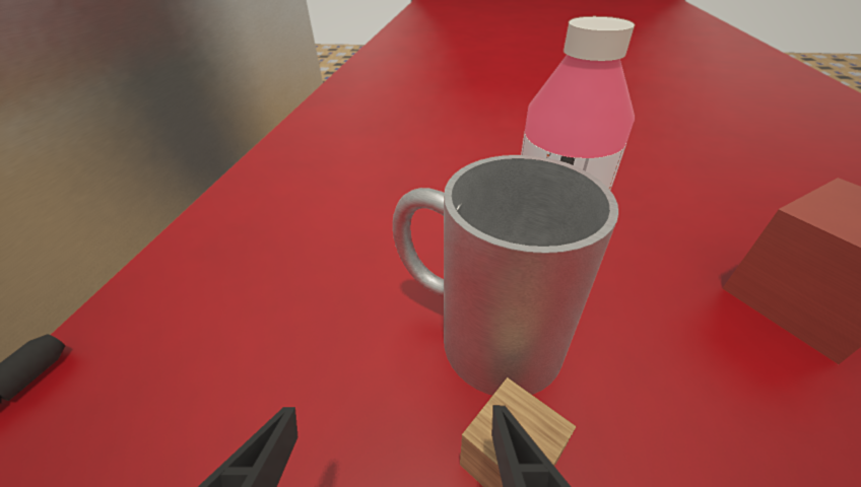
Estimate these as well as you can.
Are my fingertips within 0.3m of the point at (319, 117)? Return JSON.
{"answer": false}

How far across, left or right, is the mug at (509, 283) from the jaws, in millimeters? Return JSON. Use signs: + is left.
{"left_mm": -40}

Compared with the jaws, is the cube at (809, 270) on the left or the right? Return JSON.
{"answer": "right"}

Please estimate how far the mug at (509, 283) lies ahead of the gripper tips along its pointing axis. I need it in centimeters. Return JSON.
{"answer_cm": 2.9}

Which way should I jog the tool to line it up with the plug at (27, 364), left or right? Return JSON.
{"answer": "left"}

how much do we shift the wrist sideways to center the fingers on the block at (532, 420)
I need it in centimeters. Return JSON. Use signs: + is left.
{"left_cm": -5.2}

